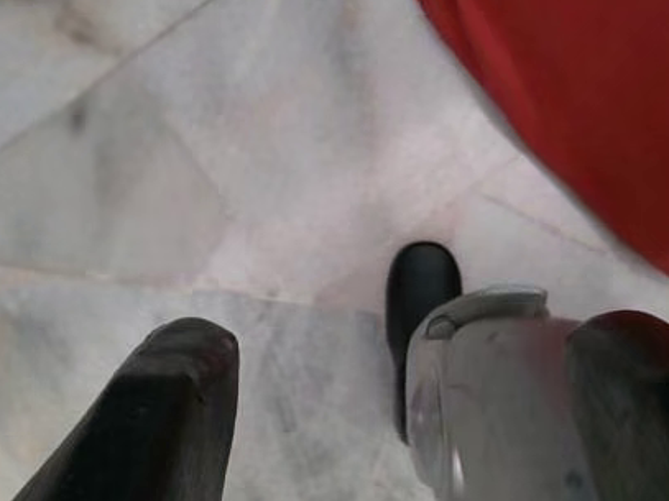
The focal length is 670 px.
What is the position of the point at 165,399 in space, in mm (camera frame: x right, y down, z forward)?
(-18, 16, 71)

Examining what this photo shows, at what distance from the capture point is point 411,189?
0.60 meters

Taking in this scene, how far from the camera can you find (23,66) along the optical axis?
24.44 inches

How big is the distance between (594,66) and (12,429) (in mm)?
607

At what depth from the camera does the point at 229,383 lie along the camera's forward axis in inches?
3.64

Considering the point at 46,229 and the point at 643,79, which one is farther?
the point at 46,229

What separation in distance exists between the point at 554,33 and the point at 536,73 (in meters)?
0.04

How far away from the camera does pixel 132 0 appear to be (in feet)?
2.01

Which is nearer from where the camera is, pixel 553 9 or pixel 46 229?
pixel 553 9

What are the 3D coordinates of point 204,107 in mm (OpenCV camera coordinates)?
(-117, -128, 613)

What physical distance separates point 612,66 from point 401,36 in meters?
0.20

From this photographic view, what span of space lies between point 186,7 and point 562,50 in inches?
12.89

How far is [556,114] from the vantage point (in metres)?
0.53

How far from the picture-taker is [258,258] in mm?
617

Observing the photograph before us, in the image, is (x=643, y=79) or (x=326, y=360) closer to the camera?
(x=643, y=79)

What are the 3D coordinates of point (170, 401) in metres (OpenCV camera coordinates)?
(-0.018, 0.016, 0.071)

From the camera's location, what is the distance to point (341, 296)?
24.18 inches

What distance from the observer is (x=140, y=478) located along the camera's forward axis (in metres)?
0.06

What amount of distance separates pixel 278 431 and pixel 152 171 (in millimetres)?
268

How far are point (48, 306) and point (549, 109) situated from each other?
48.0 centimetres

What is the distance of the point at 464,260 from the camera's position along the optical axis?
60.2cm
